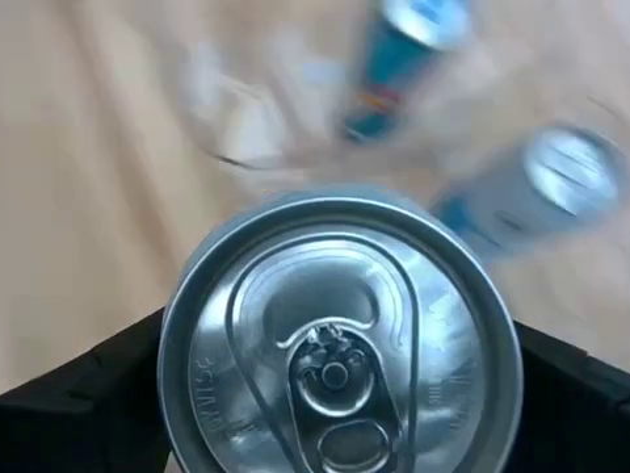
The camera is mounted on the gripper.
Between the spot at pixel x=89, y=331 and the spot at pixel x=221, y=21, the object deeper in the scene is the spot at pixel x=221, y=21.
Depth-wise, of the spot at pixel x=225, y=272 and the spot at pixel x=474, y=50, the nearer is the spot at pixel x=225, y=272.
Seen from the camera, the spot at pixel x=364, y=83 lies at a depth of 0.292 meters.
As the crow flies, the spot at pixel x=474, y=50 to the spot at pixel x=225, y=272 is 0.415 meters.
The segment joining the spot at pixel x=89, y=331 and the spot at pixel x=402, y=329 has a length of 0.298 meters.
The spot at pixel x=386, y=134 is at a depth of 0.376 meters.
